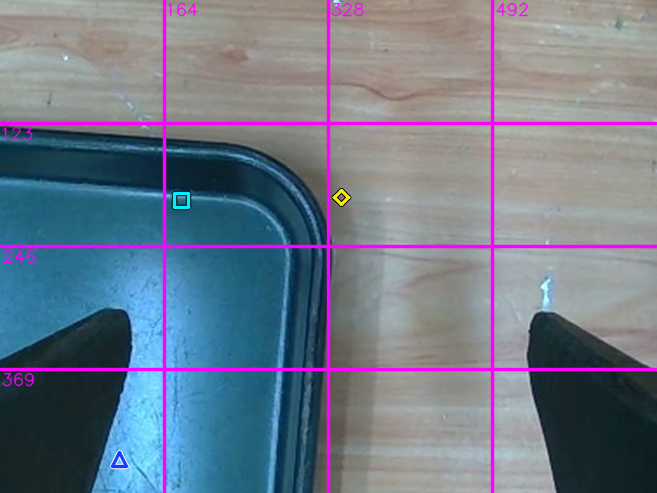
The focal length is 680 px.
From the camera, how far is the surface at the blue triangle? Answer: 247 mm
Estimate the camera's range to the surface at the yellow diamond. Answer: 247 mm
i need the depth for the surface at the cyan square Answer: 250 mm
